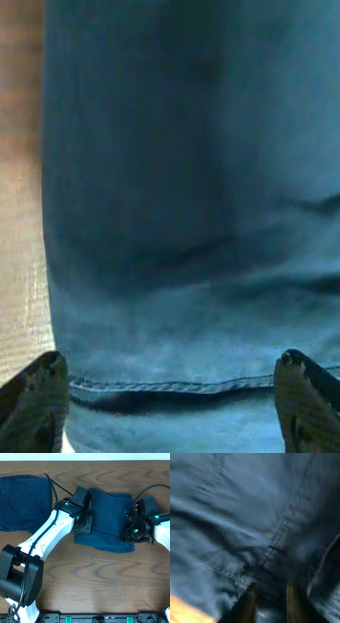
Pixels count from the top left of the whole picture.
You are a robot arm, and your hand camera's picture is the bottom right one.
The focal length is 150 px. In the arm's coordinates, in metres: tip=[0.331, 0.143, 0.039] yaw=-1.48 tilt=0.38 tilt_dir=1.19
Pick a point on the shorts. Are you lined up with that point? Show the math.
Shorts: pixel (240, 509)
Spot straight below the gripper: (290, 562)
Offset right in the picture ≈ -0.049 m
Offset up in the picture ≈ 0.046 m
Picture right, in the arm's axes = (cos(yaw), sin(yaw)) = (cos(-1.48), sin(-1.48)) = (0.091, -0.996)
Picture up, in the arm's axes = (-sin(yaw), cos(yaw)) = (0.996, 0.091)
Move = offset right * picture right + offset up * picture up = -0.049 * (0.091, -0.996) + 0.046 * (0.996, 0.091) = (0.041, 0.053) m
Target = tip + move = (0.331, 0.143) + (0.041, 0.053) = (0.372, 0.196) m
Distance to move = sqrt(0.041^2 + 0.053^2) = 0.067 m
Lined up (within 0.02 m)? 0.067 >= 0.02, so no
